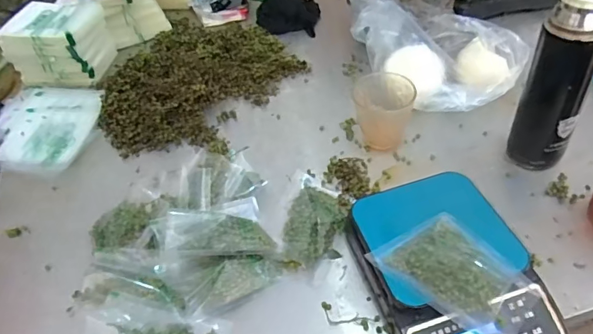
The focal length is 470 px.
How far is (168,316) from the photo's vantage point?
0.51 meters

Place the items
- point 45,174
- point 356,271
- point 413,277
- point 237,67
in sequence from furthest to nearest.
point 237,67
point 45,174
point 356,271
point 413,277

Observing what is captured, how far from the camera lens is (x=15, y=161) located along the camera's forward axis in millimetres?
699

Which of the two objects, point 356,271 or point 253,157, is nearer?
point 356,271

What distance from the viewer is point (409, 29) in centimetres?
66.5

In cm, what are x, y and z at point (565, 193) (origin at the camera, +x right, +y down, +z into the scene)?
(32.6, 3.2, 56.4)

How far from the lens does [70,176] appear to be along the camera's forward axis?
2.218ft

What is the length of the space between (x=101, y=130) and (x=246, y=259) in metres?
0.36

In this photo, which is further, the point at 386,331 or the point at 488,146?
the point at 488,146

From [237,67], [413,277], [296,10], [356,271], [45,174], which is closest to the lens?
[413,277]

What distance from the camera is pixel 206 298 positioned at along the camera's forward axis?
50.2 cm

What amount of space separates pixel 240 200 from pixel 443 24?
39.9 centimetres

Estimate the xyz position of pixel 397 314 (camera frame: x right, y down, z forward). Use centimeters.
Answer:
(9.8, 14.3, 45.1)

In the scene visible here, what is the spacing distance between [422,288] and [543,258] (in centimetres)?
17.2

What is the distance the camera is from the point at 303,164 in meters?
0.66

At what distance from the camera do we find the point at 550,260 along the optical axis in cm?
51.1

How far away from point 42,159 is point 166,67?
233 mm

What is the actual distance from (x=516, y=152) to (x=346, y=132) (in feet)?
0.76

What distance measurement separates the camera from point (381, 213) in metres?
0.52

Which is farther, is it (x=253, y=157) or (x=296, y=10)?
(x=296, y=10)

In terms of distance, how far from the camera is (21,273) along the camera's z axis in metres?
0.57

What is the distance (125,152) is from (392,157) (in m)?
0.40

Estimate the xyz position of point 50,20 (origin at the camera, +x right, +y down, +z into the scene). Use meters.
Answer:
(-0.419, -0.250, 0.794)
